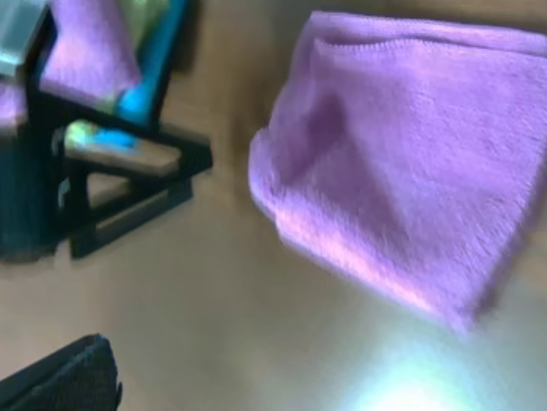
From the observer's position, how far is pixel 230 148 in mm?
394

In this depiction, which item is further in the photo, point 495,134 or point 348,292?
point 348,292

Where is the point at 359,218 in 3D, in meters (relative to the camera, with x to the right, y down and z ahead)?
(0.048, 0.007, 0.277)

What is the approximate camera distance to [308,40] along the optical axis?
1.022 ft

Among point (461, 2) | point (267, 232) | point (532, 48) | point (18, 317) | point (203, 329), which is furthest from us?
point (18, 317)

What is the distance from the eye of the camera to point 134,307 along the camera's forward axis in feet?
1.44

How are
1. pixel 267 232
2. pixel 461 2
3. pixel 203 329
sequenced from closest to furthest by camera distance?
pixel 461 2
pixel 267 232
pixel 203 329

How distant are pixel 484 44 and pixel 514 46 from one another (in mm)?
16

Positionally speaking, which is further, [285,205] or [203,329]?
[203,329]

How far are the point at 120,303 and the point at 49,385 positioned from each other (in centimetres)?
38.0

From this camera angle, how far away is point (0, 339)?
558 millimetres

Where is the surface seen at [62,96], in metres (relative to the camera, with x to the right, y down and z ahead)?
(-0.085, -0.045, 0.222)

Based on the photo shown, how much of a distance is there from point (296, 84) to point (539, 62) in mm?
142

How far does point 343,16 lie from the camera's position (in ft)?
0.98

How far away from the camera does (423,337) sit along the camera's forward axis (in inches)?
11.13

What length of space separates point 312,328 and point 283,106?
14.1cm

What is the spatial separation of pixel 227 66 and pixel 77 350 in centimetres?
34.1

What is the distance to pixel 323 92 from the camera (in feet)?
1.00

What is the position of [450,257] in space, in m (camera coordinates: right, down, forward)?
(0.090, 0.026, 0.250)

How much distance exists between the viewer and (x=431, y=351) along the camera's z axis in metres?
0.28

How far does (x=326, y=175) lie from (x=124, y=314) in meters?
0.24

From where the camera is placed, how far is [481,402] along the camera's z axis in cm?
25.9

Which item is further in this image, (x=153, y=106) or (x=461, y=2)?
(x=153, y=106)
